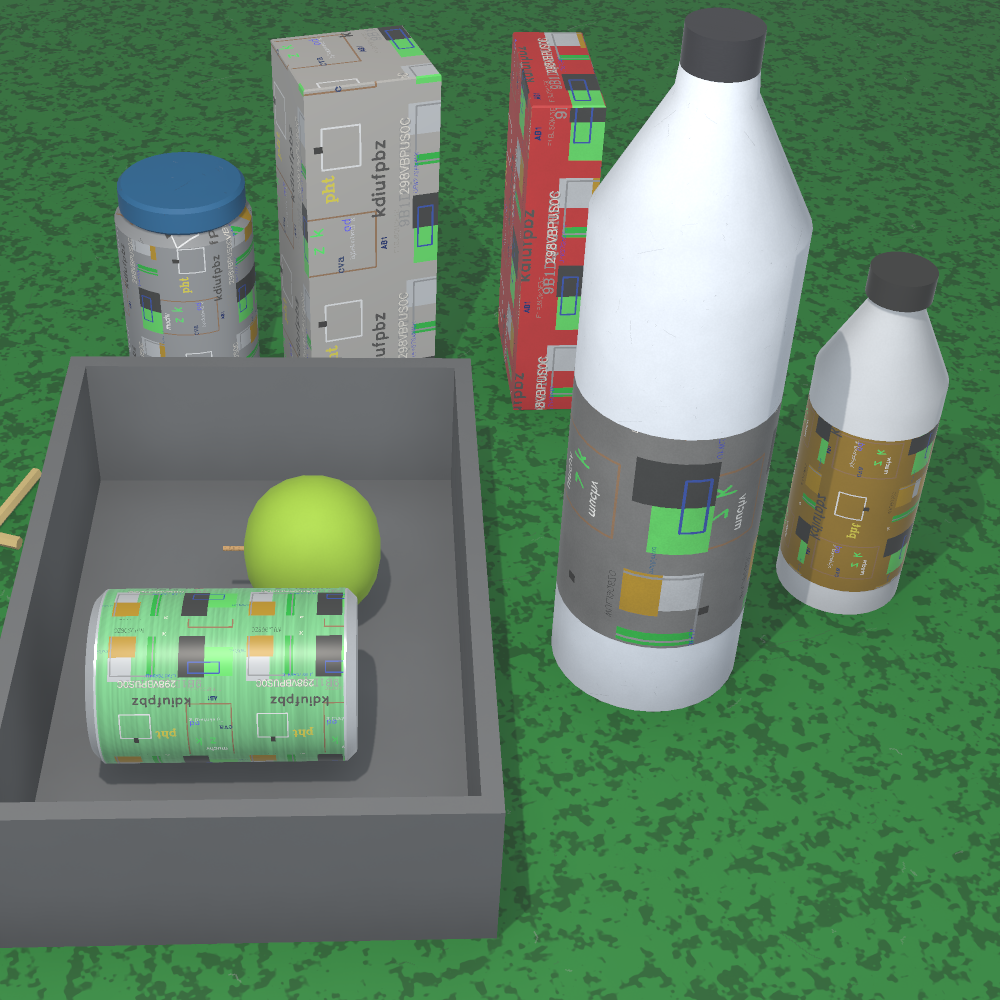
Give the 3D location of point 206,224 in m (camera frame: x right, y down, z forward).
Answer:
(-0.149, -0.140, 0.862)

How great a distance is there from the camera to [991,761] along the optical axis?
0.762 m

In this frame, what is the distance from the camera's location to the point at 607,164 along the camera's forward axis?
3.911ft

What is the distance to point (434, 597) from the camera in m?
0.826

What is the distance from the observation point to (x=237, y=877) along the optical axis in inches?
25.29

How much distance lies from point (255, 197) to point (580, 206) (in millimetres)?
332

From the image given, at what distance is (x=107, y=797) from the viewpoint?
719 mm

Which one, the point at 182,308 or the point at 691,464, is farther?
the point at 182,308

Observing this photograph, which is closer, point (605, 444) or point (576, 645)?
point (605, 444)

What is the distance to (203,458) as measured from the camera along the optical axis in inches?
34.68

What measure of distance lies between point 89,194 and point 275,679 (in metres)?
0.546

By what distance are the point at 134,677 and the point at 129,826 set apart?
0.083m

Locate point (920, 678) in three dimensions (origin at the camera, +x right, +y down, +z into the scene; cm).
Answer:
(19.9, 8.4, 80.1)

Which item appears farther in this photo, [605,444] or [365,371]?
[365,371]

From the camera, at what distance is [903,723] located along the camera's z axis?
30.62 inches

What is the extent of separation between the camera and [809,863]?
0.711 m

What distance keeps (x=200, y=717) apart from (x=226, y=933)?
0.286 ft
